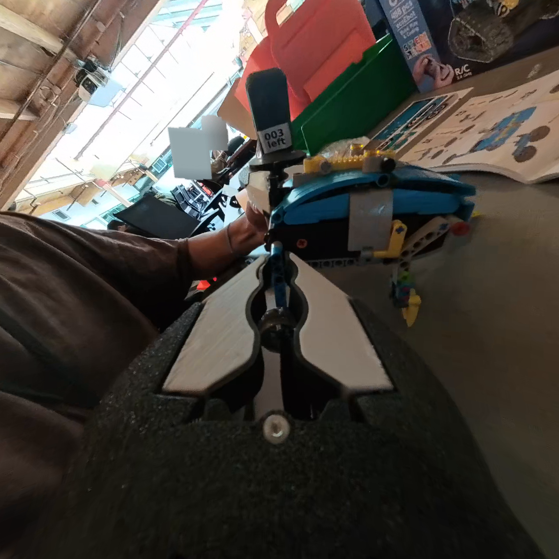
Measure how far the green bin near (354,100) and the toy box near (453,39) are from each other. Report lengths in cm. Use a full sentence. The distance from the green bin near (354,100) to the toy box near (453,39) is 15.9 centimetres.
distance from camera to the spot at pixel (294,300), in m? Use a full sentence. Along the camera's viewing axis, the spot at pixel (294,300) is 0.105 metres out.
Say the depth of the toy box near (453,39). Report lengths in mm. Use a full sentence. The depth of the toy box near (453,39) is 339 millimetres.
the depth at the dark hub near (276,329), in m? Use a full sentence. The dark hub near (276,329) sits 0.112 metres from the camera.
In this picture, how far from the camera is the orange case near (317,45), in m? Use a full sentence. Along the camera's viewing axis, the orange case near (317,45) is 0.574 metres out.
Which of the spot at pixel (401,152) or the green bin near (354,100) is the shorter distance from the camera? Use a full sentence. Of the two, the spot at pixel (401,152) and the green bin near (354,100), the one nearest the camera is the spot at pixel (401,152).
